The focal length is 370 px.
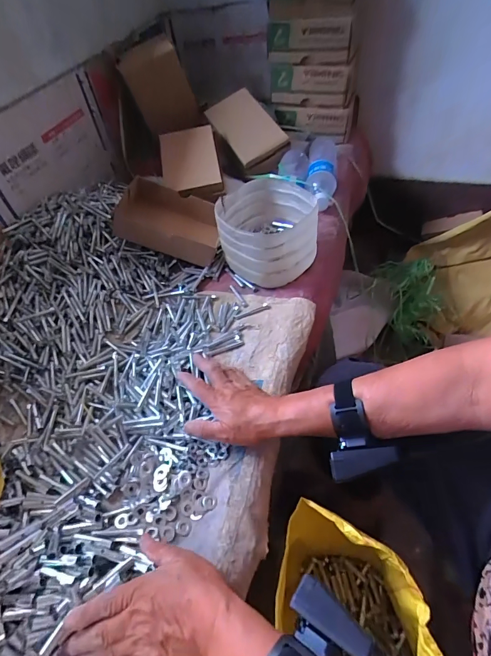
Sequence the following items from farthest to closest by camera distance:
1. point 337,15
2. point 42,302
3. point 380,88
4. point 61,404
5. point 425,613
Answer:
point 380,88 → point 337,15 → point 42,302 → point 61,404 → point 425,613

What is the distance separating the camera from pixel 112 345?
0.595m

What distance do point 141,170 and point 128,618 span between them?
3.046 feet

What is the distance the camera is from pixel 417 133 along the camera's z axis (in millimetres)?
1022

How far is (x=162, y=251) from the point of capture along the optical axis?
0.696 meters

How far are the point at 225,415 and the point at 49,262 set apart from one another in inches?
18.28

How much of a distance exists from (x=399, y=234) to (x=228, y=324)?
0.806m

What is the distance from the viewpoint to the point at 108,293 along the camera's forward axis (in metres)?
0.675

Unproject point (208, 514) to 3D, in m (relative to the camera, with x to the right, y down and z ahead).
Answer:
(-0.043, 0.214, 0.425)

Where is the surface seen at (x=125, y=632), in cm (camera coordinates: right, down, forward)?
(-11.0, 28.0, 34.1)

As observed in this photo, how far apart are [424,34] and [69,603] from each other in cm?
115.7

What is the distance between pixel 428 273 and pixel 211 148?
26.21 inches

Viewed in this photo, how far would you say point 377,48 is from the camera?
0.798 meters

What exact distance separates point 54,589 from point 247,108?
1.033m

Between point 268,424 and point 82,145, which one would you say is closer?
point 268,424

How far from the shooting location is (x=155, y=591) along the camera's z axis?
0.349 metres

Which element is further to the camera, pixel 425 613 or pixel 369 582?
pixel 369 582

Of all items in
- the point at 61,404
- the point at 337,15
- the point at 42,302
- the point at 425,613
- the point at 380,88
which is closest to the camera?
the point at 425,613

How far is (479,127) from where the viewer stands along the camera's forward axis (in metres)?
1.000

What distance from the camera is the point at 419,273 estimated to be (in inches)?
40.60

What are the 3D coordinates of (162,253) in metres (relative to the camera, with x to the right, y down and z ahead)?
(-0.159, -0.142, 0.710)

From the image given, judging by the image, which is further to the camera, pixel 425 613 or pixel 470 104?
pixel 470 104

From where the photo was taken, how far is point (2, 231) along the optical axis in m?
0.673
